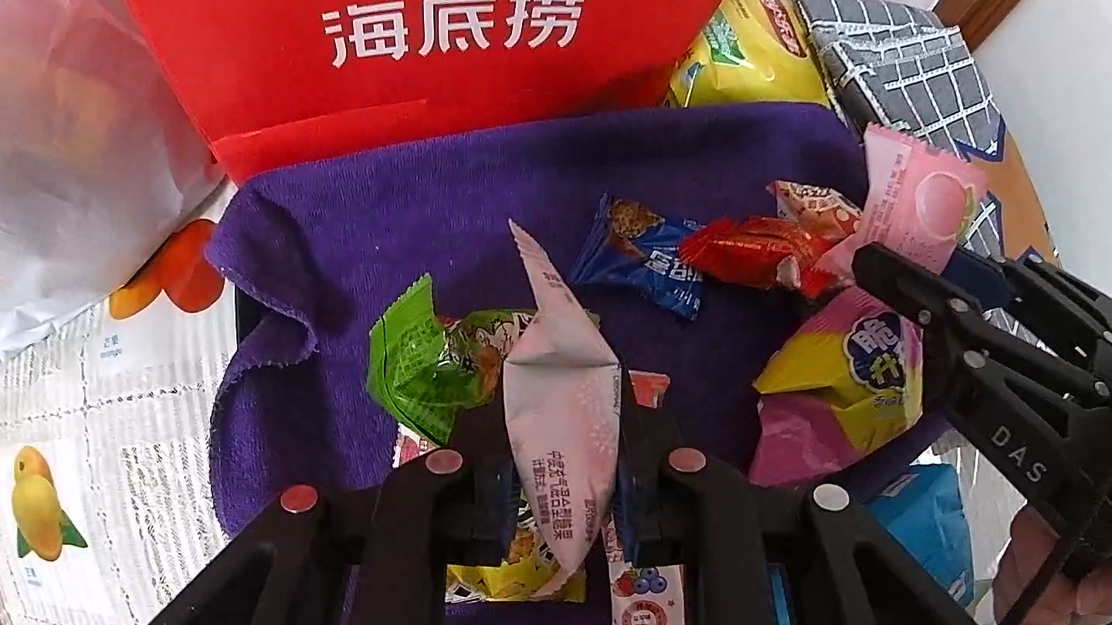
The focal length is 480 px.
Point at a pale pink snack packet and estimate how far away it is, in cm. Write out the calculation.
Location: (559, 393)
Edges: (504, 409), (619, 412)
Size in pixels = sqrt((619 - 504)**2 + (412 - 409)**2) = 115 px
Actual size ~ 2.2 cm
Distance from the camera = focal length * actual size / size in pixels = 480 * 2.2 / 115 = 9.2 cm
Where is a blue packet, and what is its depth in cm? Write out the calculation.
Location: (648, 262)
Edges: (588, 238), (701, 273)
Size in pixels = sqrt((701 - 588)**2 + (273 - 238)**2) = 118 px
Actual size ~ 5.3 cm
Distance from the camera = focal length * actual size / size in pixels = 480 * 5.3 / 118 = 21.6 cm
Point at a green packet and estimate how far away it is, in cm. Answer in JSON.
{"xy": [432, 370], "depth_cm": 11.6}
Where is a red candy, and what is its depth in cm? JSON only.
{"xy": [756, 251], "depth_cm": 18.9}
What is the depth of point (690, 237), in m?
0.210
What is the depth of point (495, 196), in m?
0.215
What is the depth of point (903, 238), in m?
0.140
